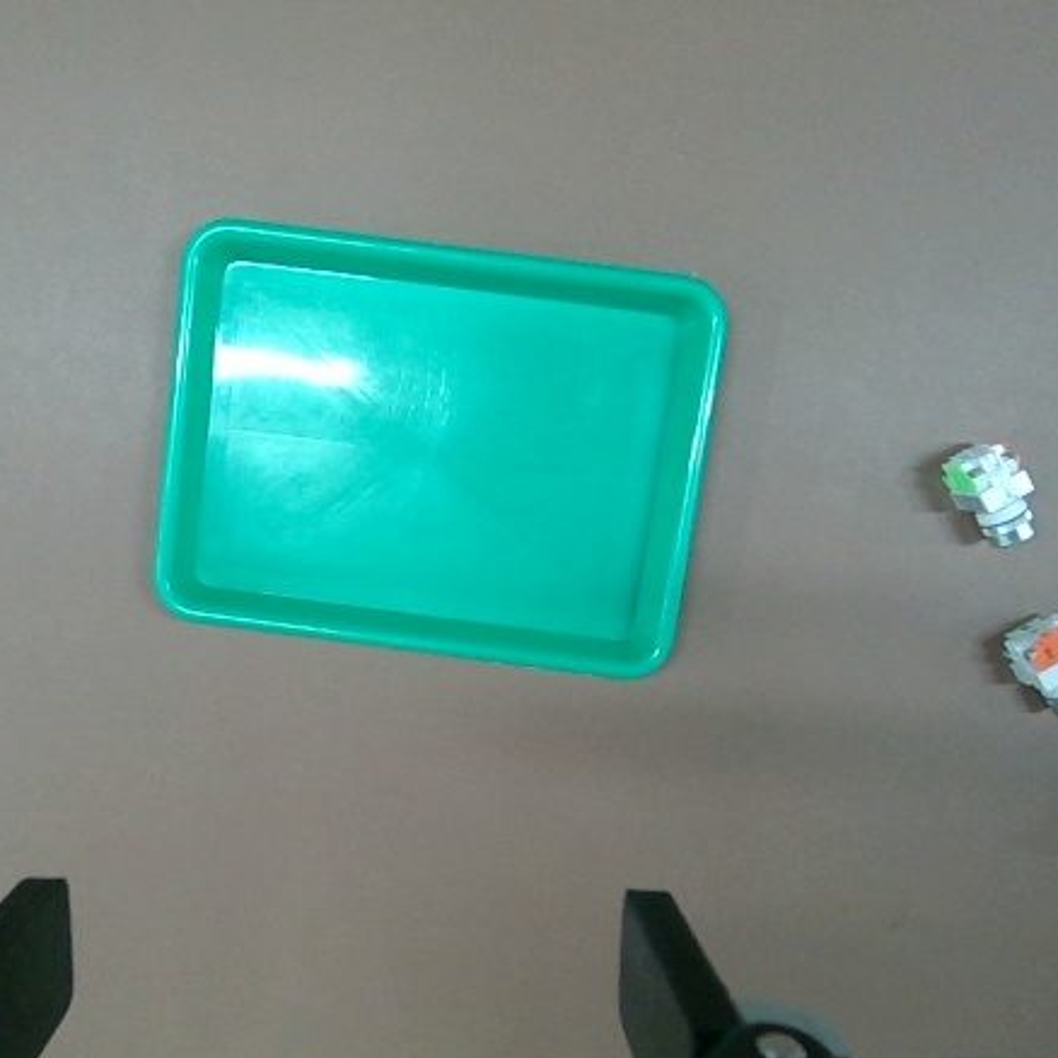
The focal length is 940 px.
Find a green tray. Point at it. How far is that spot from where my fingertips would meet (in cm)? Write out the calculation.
Where the fingertips would meet: at (347, 944), depth ~ 16.4 cm
Green tray: at (438, 448), depth ~ 61.2 cm
Ahead = object depth - fingertip depth = 61.2 - 16.4 = 44.8 cm
Right of the fingertips ~ 3.1 cm
Down from the fingertips ~ -15.5 cm
Total distance = sqrt(ahead**2 + right**2 + down**2) = sqrt(44.8**2 + 3.1**2 + (-15.5)**2) = 47.5 cm
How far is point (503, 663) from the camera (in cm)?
60.8
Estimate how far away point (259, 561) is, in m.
0.628
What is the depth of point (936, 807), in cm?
63.8
